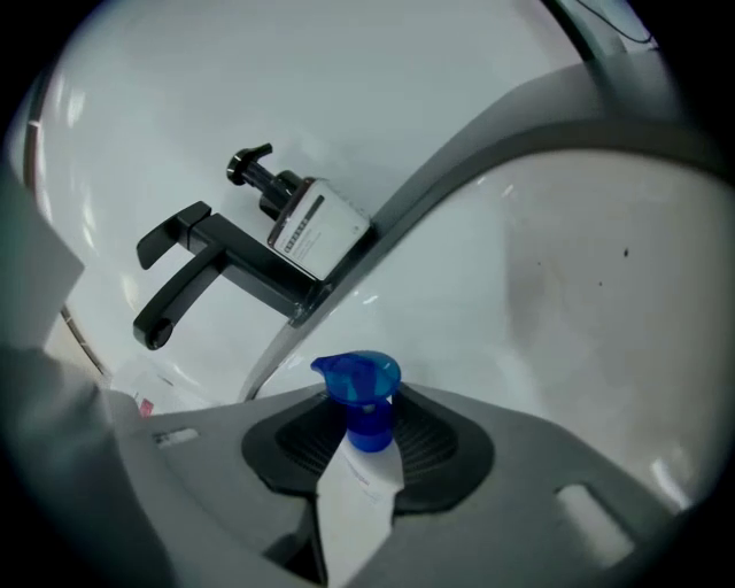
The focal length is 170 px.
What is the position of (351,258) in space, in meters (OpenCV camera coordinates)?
(-0.013, -0.030, 0.142)

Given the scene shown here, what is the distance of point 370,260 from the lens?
0.129m

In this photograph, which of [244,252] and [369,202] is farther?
[369,202]

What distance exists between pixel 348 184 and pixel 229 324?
1.135 feet

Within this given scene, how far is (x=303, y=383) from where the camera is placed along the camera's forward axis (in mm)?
192

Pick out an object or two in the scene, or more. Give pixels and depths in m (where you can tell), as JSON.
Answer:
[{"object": "blue cap", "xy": [360, 396]}, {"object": "pump bottle", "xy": [301, 218], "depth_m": 0.121}, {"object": "black faucet", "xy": [195, 270]}]

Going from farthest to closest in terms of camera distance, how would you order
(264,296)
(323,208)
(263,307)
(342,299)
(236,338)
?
(236,338) → (263,307) → (264,296) → (342,299) → (323,208)

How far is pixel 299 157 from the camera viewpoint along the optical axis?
164 mm

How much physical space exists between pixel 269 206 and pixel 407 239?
127mm

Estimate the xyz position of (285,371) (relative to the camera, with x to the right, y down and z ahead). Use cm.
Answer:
(-10.3, 9.5, 19.3)

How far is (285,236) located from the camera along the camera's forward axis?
0.128 m

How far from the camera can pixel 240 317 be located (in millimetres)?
289

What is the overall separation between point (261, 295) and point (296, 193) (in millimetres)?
115

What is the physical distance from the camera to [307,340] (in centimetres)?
16.7

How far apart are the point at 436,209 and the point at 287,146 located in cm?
19.0

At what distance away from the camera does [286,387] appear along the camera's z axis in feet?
0.675

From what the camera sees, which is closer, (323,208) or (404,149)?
(323,208)

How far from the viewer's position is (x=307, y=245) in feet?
0.438
